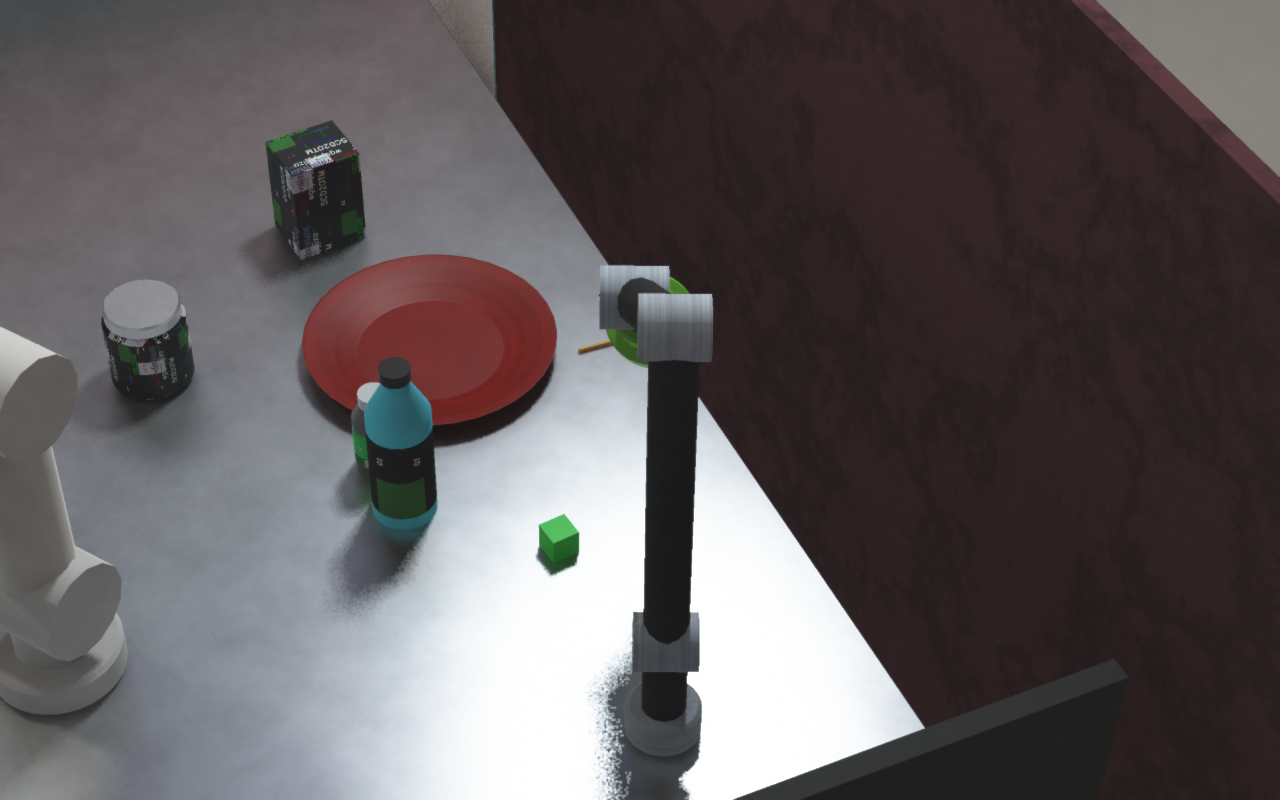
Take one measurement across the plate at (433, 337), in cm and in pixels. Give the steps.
Actual size ≈ 26.3 cm
Endpoints: (309, 315), (551, 359)
Size in the image = √((551 − 309)² + (359 − 315)²) = 246 px
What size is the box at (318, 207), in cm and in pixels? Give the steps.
Actual size ≈ 13.6 cm
Endpoints: (309, 127), (324, 251)
Size in the image = √((324 − 309)² + (251 − 127)²) = 125 px
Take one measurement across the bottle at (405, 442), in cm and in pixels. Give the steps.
Actual size ≈ 6.2 cm
Endpoints: (367, 445), (433, 441)
Size in the image = √((433 − 367)² + (445 − 441)²) = 66 px
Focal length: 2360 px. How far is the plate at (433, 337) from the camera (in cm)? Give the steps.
Distance from the camera = focal length × actual size ÷ size in the image = 2360 × 26.3 ÷ 246 = 252.3 cm
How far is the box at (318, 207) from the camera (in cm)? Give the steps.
Distance from the camera = focal length × actual size ÷ size in the image = 2360 × 13.6 ÷ 125 = 256.8 cm
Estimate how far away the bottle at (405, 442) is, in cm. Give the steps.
Distance from the camera = focal length × actual size ÷ size in the image = 2360 × 6.2 ÷ 66 = 221.7 cm
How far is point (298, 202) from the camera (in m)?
2.52
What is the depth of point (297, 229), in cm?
254.8
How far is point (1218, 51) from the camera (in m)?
4.12
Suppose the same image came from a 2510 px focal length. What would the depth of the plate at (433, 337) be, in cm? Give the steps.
Distance from the camera = focal length × actual size ÷ size in the image = 2510 × 26.3 ÷ 246 = 268.3 cm
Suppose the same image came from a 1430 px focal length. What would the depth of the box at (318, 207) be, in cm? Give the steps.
Distance from the camera = focal length × actual size ÷ size in the image = 1430 × 13.6 ÷ 125 = 155.6 cm
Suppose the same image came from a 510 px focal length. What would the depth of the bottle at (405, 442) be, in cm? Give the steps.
Distance from the camera = focal length × actual size ÷ size in the image = 510 × 6.2 ÷ 66 = 47.9 cm
